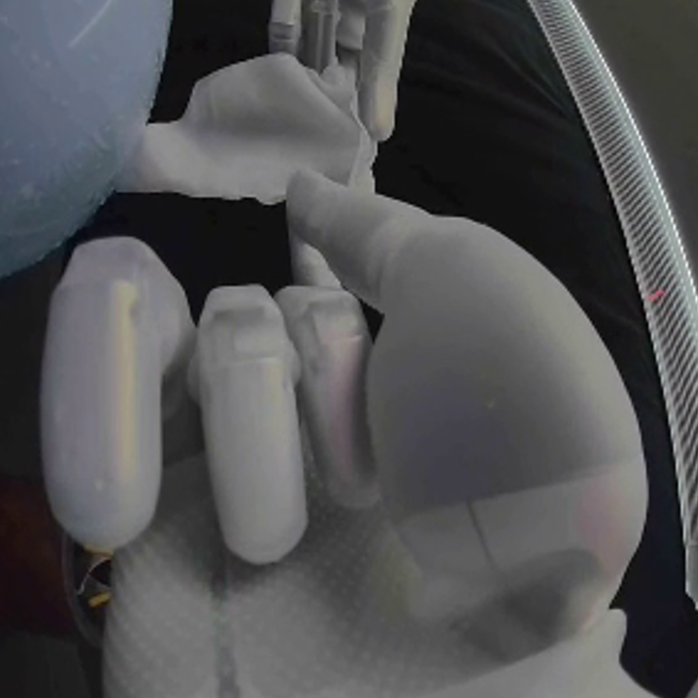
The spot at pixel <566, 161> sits 96.0 cm from the camera.
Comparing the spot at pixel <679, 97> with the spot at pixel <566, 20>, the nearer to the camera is the spot at pixel <679, 97>.
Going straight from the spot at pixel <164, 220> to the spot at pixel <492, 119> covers 97.3 cm.
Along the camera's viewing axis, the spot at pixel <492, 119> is 88.9 cm out.
